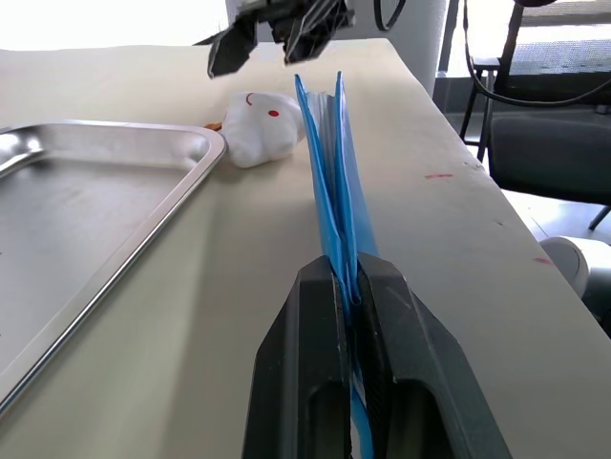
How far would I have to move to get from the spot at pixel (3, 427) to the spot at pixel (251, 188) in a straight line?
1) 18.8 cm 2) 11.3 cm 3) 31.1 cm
1
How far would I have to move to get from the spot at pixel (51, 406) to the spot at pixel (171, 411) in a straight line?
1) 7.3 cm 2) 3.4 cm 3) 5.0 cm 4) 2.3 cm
3
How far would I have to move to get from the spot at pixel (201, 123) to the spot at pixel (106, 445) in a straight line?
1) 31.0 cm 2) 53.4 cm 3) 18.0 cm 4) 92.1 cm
1
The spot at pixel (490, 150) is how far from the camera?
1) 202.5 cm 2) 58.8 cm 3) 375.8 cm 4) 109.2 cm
4
